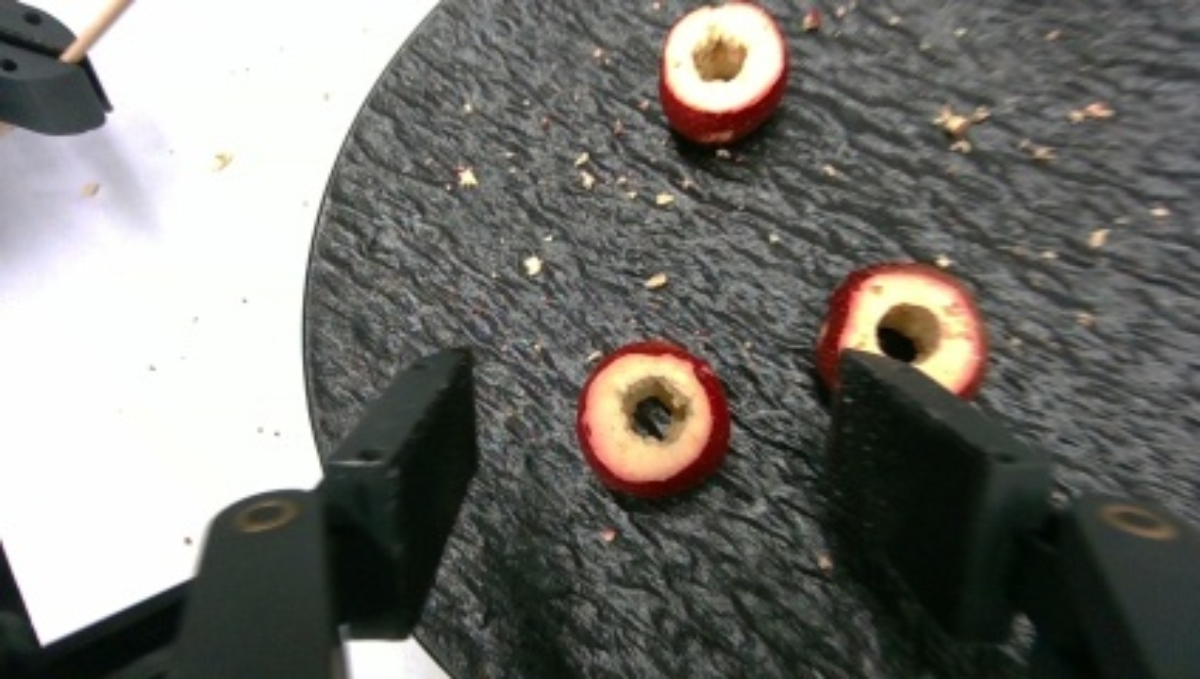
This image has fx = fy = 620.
How far is the black plate at [519, 86] from the red fruit at [652, 459] (centimetres)? Round it. Just the number.
10
At what distance from the camera does the black plate appear (centimetres)? Round it. Just the number.
16
Would you mind estimating how wide the red fruit at [652, 459] is (centimetres)? Round it. Just the number.
3
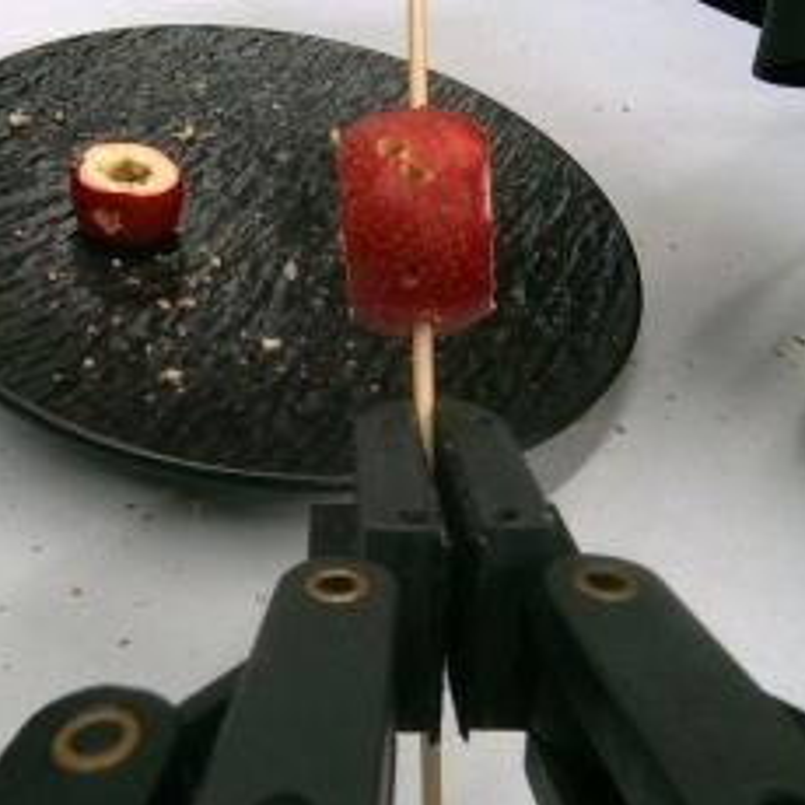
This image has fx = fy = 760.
How far is the thin wooden skewer at [421, 372] from the black plate at [68, 320] (centimetres)? Round it. Just the number.
11
At what distance from the camera does the black plate appear (centimetres)? Round it. Just the number.
18
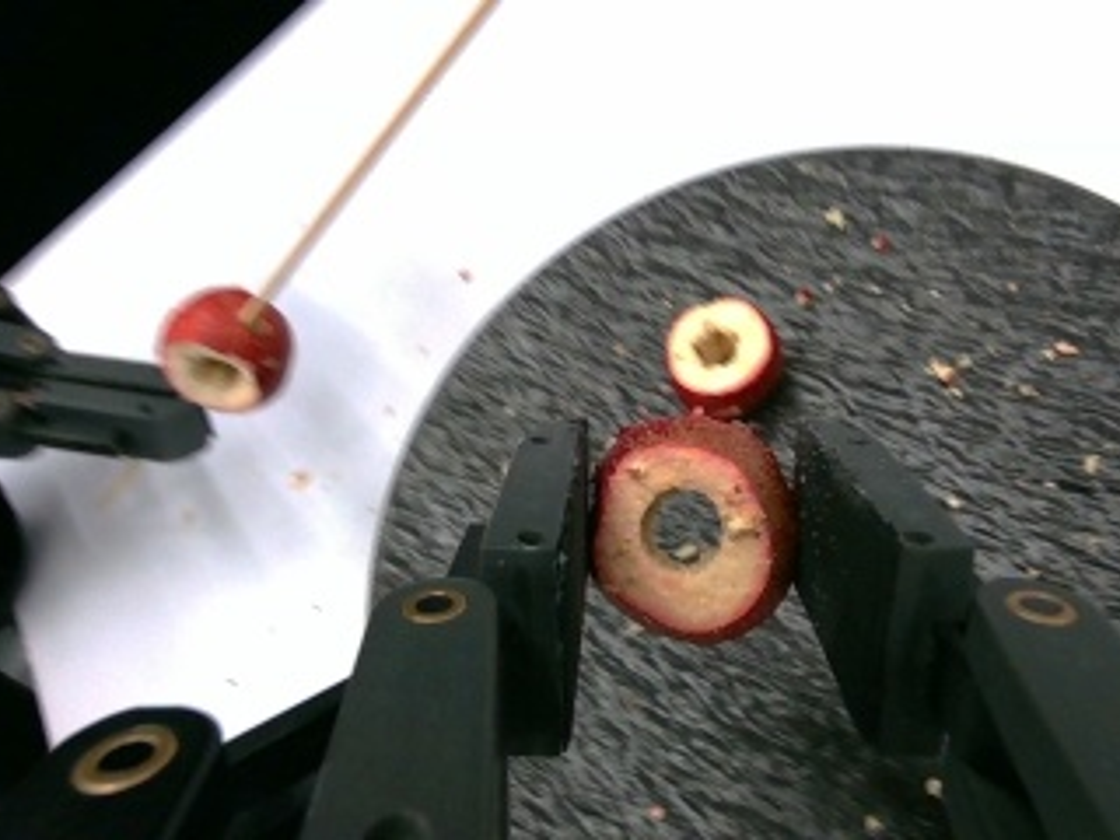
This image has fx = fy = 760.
At what distance from the camera does the red-skinned slice at [705, 600] appear (centimetres)? Round it. Just the number.
9
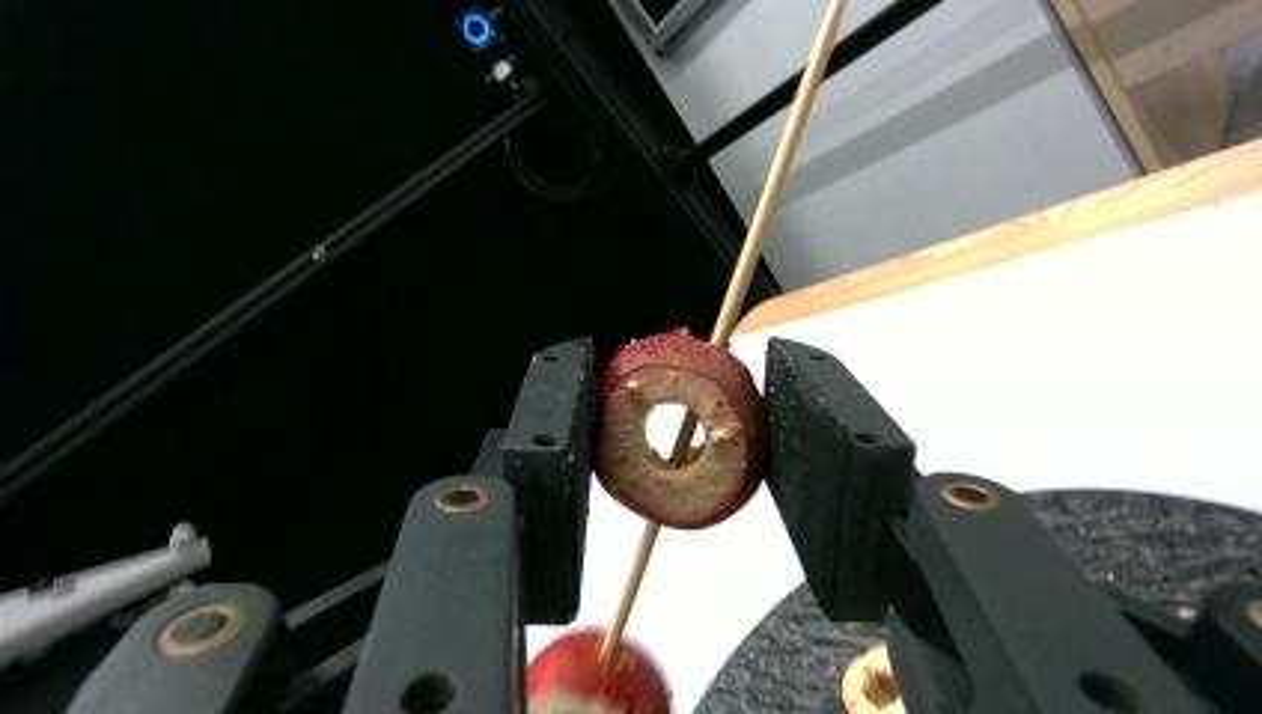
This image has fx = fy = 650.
At what distance from the camera does the red-skinned slice at [668, 367] appear (centimetres)? Round it. Just the number.
10
